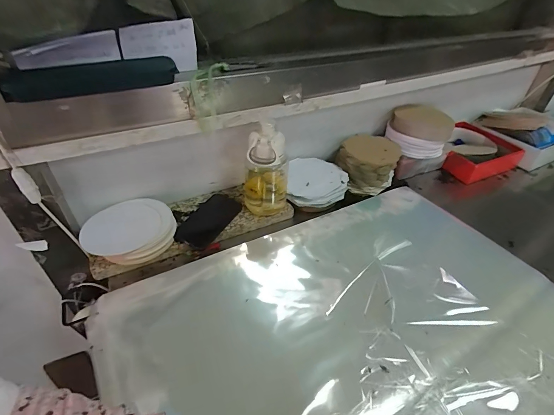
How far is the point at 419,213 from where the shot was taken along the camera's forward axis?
75.4 cm

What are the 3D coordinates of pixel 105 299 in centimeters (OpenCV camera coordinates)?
(-28.3, 15.3, 53.1)

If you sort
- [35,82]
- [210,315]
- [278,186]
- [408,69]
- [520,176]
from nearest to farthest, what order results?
[35,82] → [210,315] → [278,186] → [408,69] → [520,176]

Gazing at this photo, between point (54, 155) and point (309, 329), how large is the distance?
1.589 ft

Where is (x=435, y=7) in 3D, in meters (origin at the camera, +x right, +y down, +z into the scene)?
(0.426, -0.539, 0.865)

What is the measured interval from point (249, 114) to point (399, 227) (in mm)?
413

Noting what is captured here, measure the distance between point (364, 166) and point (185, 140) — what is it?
410 mm

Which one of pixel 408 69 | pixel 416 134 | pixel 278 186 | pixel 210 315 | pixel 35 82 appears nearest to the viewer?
pixel 35 82

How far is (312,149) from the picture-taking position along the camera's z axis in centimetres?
79.4

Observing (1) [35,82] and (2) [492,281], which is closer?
(1) [35,82]

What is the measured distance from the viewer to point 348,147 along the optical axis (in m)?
0.777

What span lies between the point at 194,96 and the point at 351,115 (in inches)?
16.32

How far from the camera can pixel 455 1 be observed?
0.886 meters

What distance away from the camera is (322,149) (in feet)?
2.660

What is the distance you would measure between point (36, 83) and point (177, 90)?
0.605ft

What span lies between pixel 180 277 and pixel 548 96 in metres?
1.355

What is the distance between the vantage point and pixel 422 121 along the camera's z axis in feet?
2.661

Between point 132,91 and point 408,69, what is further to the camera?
point 408,69

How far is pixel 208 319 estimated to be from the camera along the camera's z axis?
0.555 metres

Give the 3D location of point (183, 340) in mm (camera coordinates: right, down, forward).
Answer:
(-160, 228, 552)

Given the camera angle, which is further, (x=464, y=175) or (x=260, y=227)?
(x=464, y=175)

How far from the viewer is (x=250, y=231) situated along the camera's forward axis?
0.686 metres

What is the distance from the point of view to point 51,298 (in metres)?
0.730
